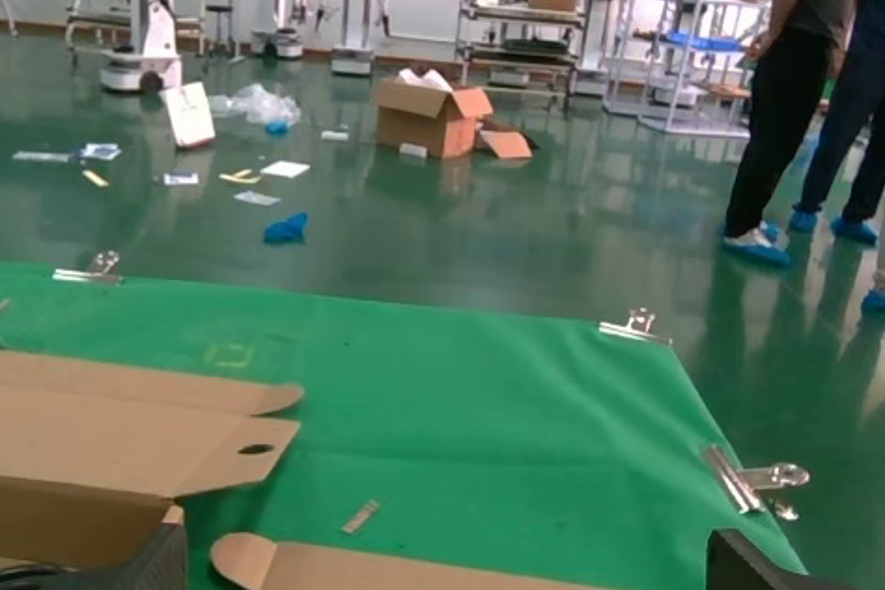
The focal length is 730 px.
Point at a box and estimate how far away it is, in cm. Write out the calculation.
Location: (434, 120)
Endpoints: (379, 115), (476, 124)
Size in the image = √((476 - 379)² + (124 - 115)²) = 97 px
Real size ≈ 58.9 cm
Distance = focal length × real size / size in the image = 730 × 58.9 / 97 = 443.3 cm
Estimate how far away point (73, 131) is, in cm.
420.2
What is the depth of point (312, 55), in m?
6.777
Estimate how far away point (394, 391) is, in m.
0.645
